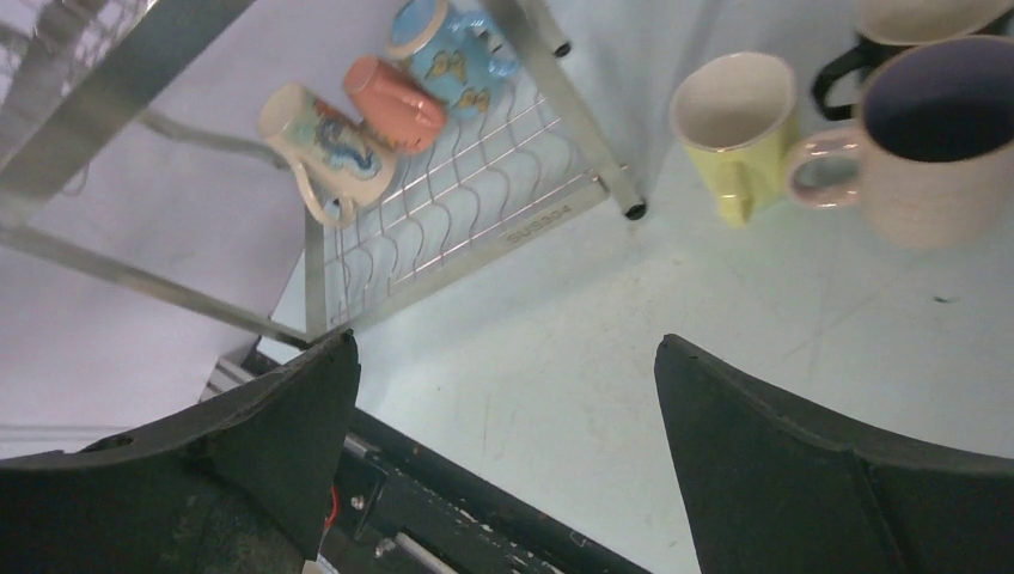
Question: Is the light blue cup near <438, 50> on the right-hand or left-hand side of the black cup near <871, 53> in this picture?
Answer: left

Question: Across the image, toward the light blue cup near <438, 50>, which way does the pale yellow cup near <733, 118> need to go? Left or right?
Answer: left

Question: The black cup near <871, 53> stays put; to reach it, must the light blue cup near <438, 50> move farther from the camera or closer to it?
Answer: closer

